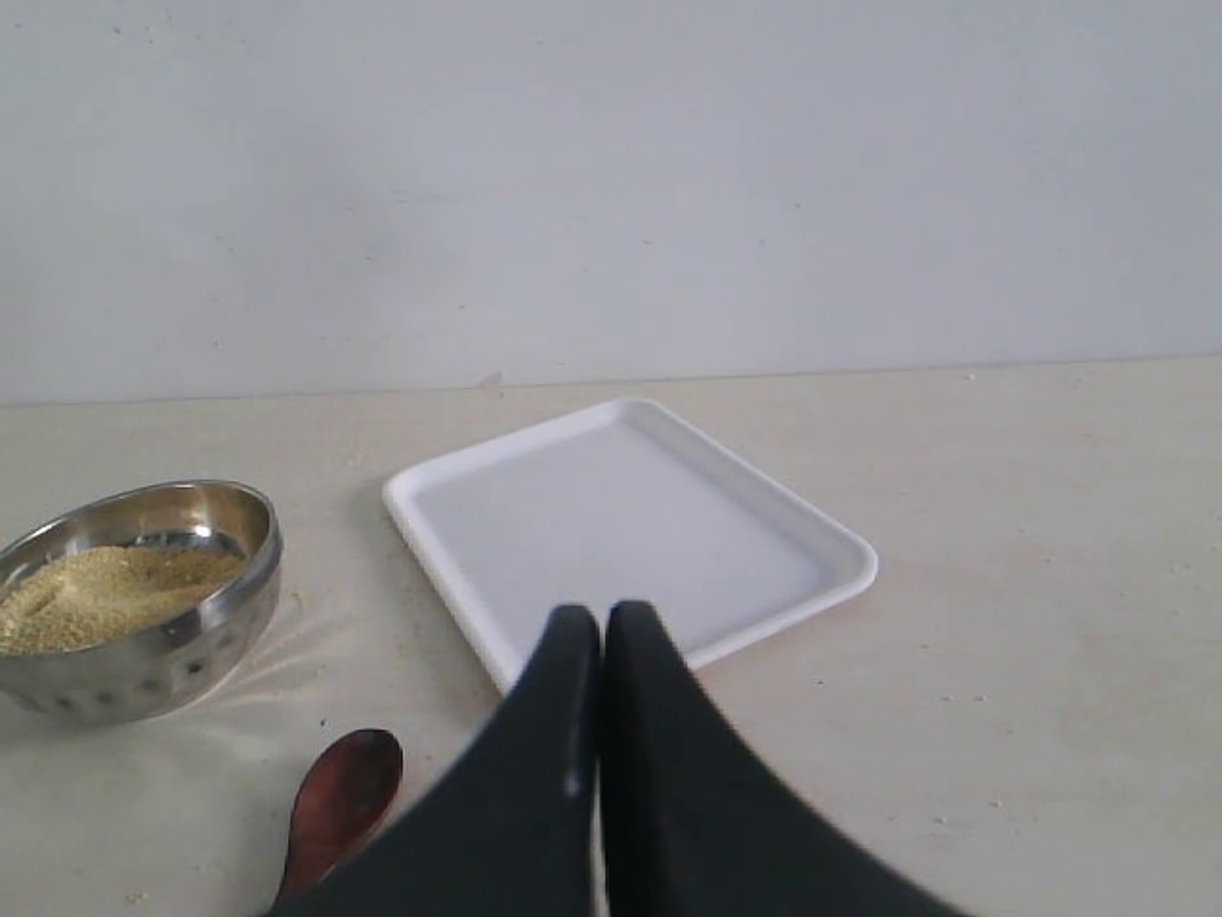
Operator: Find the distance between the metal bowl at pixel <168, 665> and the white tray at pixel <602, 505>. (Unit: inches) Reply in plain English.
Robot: As the crow flies, the metal bowl at pixel <168, 665> to the white tray at pixel <602, 505> is 9.5 inches.
